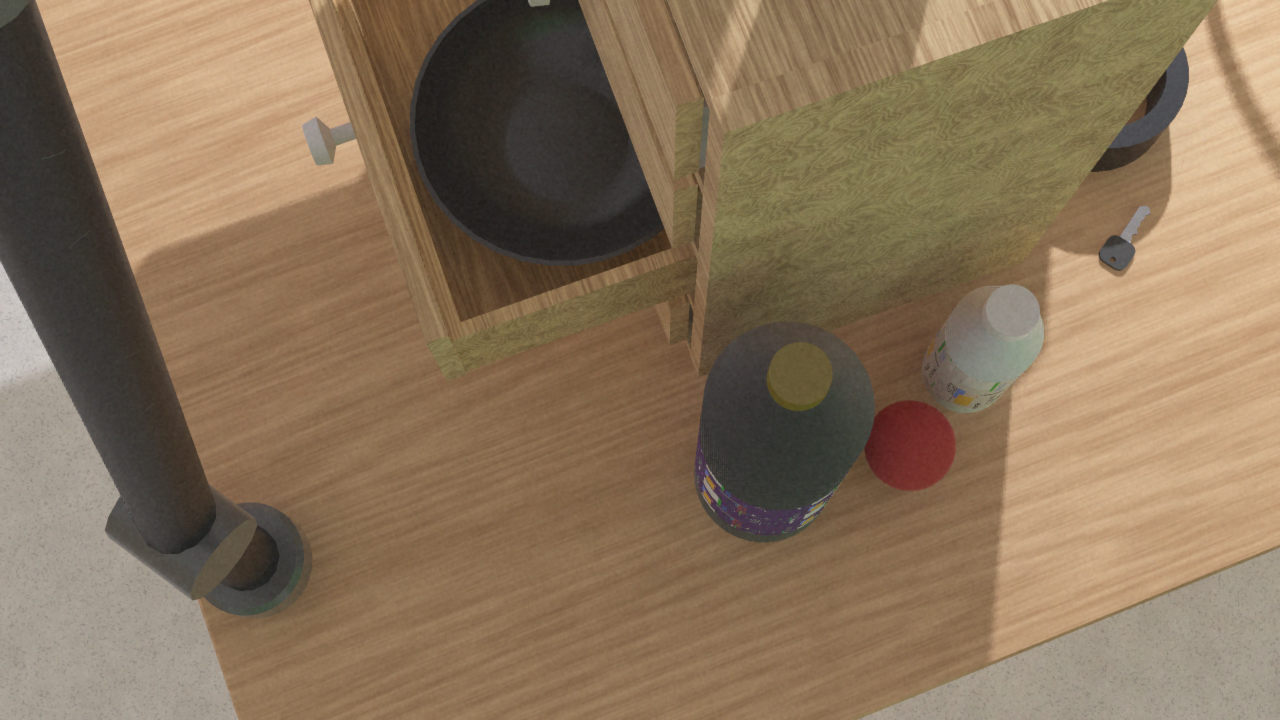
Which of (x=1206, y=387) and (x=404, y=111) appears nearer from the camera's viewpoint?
(x=404, y=111)

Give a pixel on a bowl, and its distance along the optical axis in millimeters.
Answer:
(529, 137), 1049 millimeters

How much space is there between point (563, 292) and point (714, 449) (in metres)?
0.120

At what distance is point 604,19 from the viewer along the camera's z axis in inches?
33.92

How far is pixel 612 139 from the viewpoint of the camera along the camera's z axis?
1.049 m

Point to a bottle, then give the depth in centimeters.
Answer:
[780, 429], 86.9 centimeters

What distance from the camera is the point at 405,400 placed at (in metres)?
1.154

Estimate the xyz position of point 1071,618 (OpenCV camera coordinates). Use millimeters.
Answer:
(270, 162, 1120)

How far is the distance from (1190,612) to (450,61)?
3.585 ft

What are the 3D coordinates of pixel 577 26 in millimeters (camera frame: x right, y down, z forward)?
(-37, -195, 1048)

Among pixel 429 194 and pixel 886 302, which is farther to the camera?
pixel 886 302

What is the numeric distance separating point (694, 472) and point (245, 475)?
287 mm

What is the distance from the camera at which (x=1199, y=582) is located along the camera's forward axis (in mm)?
1797

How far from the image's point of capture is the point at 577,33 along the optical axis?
1.050 metres

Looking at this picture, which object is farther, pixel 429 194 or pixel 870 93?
pixel 429 194

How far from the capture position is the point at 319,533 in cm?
113.7

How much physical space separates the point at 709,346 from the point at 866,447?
12.2 cm

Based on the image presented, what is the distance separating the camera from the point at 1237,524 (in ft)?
3.713

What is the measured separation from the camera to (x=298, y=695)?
1115 mm
